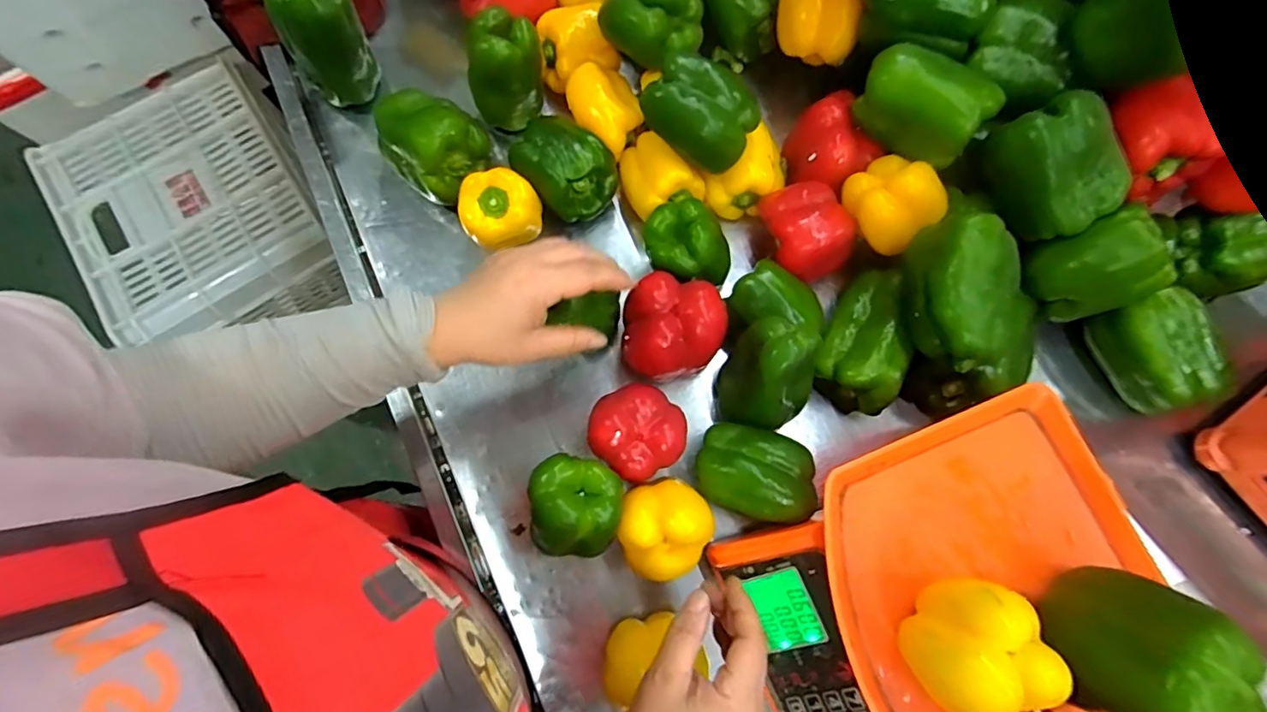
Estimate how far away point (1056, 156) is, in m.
0.417
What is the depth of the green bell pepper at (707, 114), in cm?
50.2
